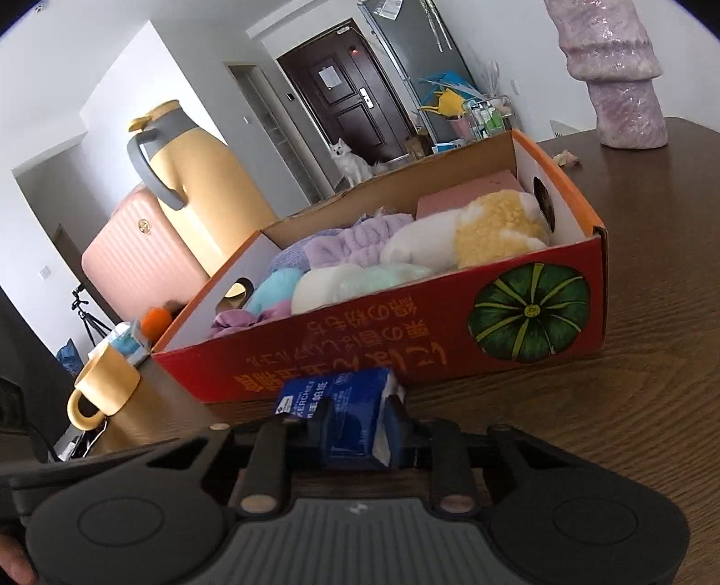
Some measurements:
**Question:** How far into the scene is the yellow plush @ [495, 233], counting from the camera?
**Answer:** approx. 177 mm

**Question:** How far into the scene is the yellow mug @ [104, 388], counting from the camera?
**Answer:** approx. 380 mm

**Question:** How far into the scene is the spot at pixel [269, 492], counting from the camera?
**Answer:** approx. 60 mm

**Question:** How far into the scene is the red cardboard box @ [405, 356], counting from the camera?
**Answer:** approx. 173 mm

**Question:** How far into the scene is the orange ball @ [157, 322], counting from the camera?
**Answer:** approx. 522 mm

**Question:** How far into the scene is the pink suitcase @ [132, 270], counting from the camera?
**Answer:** approx. 536 mm

